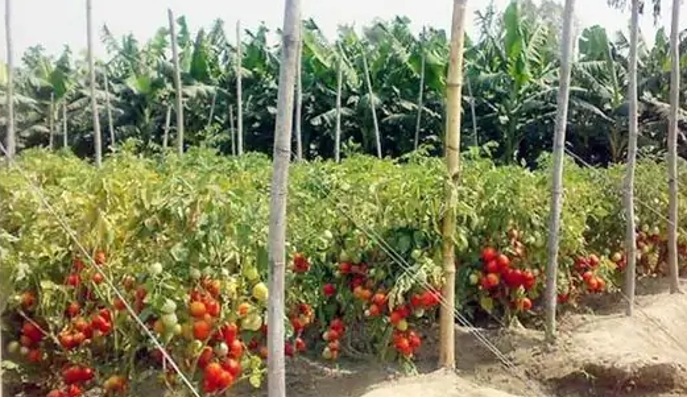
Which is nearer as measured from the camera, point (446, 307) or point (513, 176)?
point (446, 307)

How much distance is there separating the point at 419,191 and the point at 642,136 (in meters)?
12.9

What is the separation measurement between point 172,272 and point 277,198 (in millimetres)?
696

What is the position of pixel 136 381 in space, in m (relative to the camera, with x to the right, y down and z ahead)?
(-1.03, 0.91, 4.27)

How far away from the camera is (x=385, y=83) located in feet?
63.4

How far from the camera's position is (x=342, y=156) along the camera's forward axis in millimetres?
19641

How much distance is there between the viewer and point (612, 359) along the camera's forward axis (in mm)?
6197

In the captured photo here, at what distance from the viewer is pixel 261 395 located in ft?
17.4

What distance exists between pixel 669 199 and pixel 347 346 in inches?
148

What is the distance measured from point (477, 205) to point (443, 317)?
1191 millimetres

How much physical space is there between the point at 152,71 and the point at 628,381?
15852 mm

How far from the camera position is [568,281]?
23.6ft

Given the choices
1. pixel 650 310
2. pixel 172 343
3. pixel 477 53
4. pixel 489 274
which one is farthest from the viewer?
pixel 477 53

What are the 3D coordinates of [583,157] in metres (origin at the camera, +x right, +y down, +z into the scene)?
(5.26, -0.90, 18.93)

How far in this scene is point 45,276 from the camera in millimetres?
4433

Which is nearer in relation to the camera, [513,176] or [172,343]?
[172,343]

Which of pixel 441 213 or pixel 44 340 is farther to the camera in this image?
pixel 441 213

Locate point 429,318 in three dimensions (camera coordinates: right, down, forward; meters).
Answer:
(0.64, 0.89, 6.41)

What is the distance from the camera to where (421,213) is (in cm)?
569

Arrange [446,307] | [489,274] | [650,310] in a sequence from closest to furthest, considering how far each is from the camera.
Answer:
1. [446,307]
2. [489,274]
3. [650,310]

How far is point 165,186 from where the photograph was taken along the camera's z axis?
428 cm

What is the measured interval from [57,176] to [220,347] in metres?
3.66

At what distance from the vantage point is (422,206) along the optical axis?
18.6 feet
